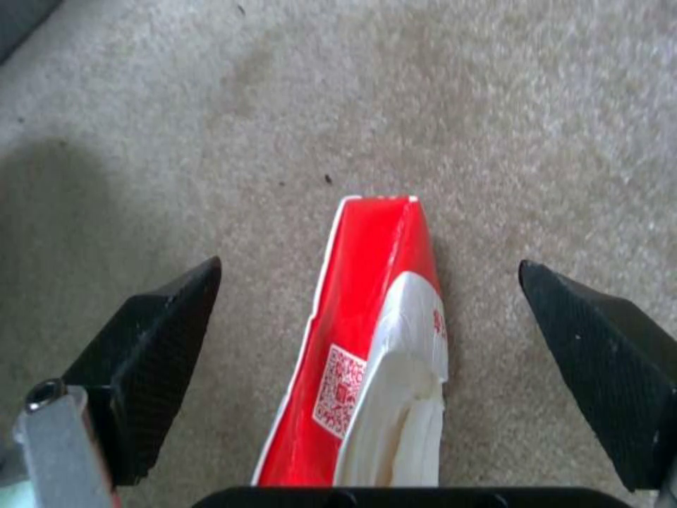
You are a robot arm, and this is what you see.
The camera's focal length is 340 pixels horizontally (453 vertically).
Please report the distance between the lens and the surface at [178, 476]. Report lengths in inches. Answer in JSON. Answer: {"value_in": 9}
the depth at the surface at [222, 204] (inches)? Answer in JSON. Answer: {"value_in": 10}
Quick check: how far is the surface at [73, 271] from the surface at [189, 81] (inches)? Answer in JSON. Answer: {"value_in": 6}
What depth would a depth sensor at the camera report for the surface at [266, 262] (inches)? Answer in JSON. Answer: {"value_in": 9}
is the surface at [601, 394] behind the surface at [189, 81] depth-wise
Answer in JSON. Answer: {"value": false}
